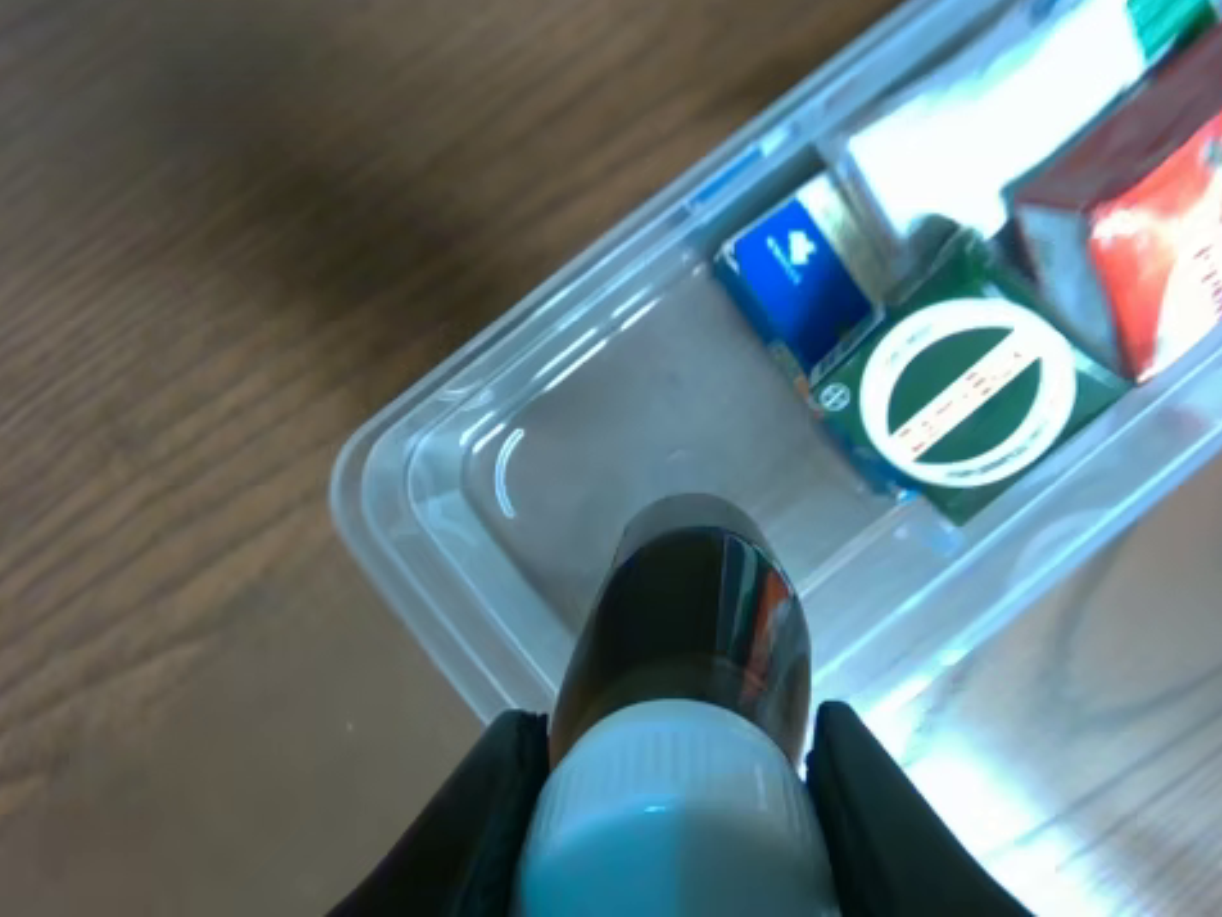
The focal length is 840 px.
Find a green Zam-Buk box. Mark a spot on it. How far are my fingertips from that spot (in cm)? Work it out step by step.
Where the fingertips would meet: at (641, 752), depth ≈ 9.5 cm
Green Zam-Buk box: at (966, 389), depth ≈ 23.2 cm
Ahead = object depth - fingertip depth = 23.2 - 9.5 = 13.7 cm
Right of the fingertips ≈ 8.9 cm
Down from the fingertips ≈ -5.3 cm
Straight-line distance = √(ahead² + right² + down²) = √(13.7² + 8.9² + (-5.3)²) = 17.2 cm
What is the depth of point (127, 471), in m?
0.29
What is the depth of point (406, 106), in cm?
29.1
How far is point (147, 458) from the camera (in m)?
0.29
